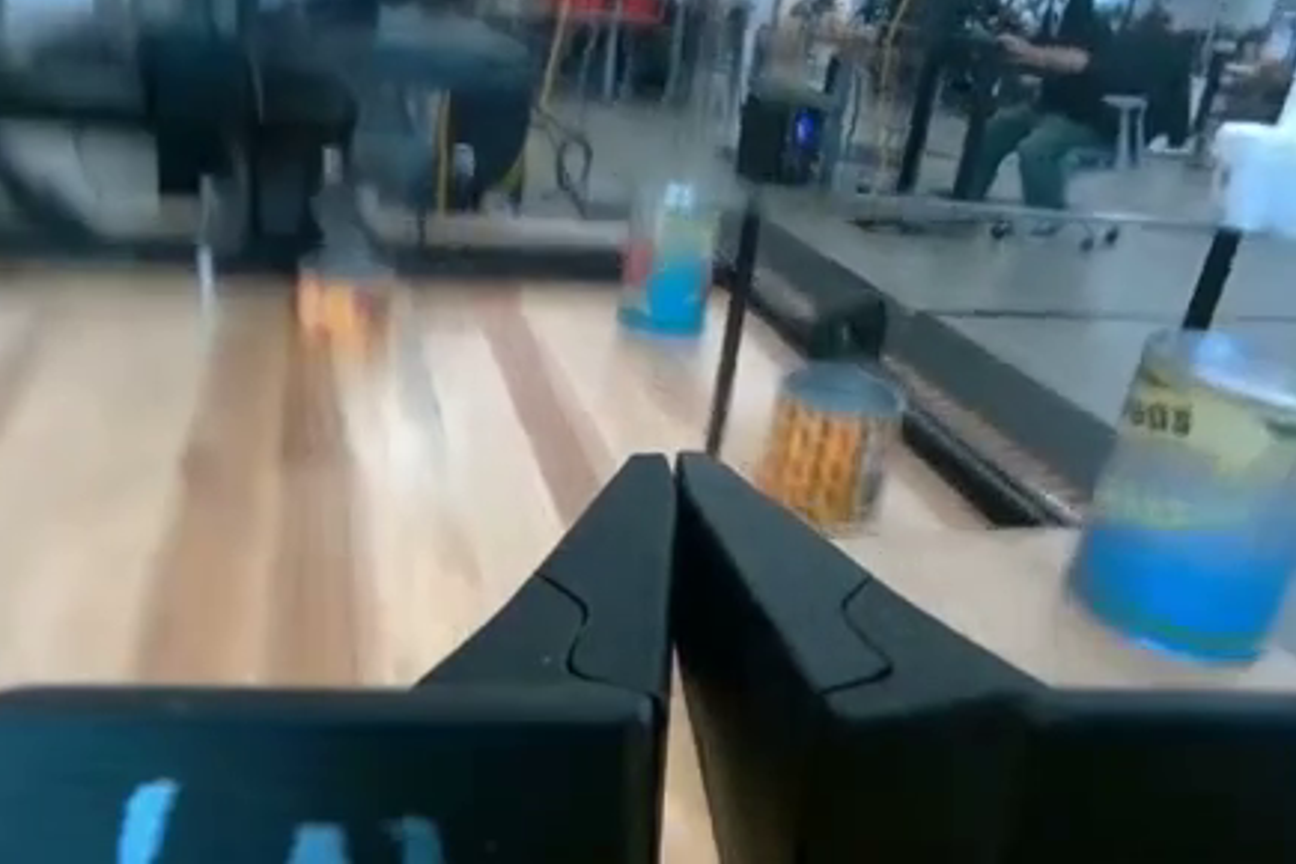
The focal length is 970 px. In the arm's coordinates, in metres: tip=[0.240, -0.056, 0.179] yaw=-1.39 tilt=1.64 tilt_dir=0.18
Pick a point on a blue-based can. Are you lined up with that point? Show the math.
Blue-based can: pixel (1220, 478)
Spot straight below the gripper: below the picture
Error right in the picture ≈ 0.203 m
Error up in the picture ≈ 0.180 m
Picture right, in the arm's axes = (cos(yaw), sin(yaw)) = (cos(-1.39), sin(-1.39)) = (0.180, -0.984)
Picture up, in the arm's axes = (-sin(yaw), cos(yaw)) = (0.984, 0.180)
Move = error right × picture right + error up × picture up = 0.203 × (0.180, -0.984) + 0.180 × (0.984, 0.180) = (0.214, -0.167) m
Target = tip + move = (0.240, -0.056) + (0.214, -0.167) = (0.454, -0.223) m
Distance to move = √(0.214² + (-0.167)²) = 0.271 m
Lined up (within 0.02 m)? 0.271 ≥ 0.02, so no
